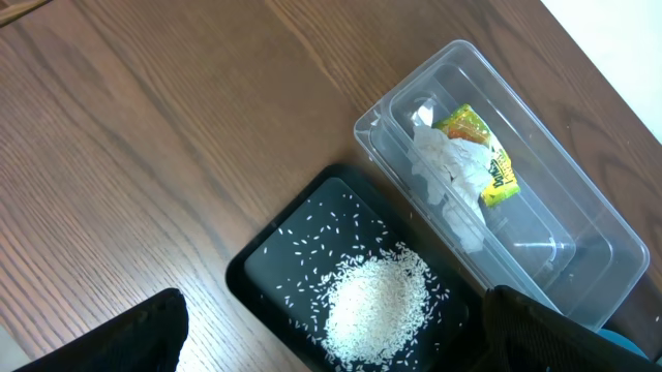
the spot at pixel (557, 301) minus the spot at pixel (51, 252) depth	54 mm
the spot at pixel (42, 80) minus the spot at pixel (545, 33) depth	-124 mm
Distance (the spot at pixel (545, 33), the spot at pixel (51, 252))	707 mm
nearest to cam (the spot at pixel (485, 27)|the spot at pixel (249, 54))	the spot at pixel (249, 54)
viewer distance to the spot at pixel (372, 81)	441 mm
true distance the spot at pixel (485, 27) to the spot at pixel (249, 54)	339 mm
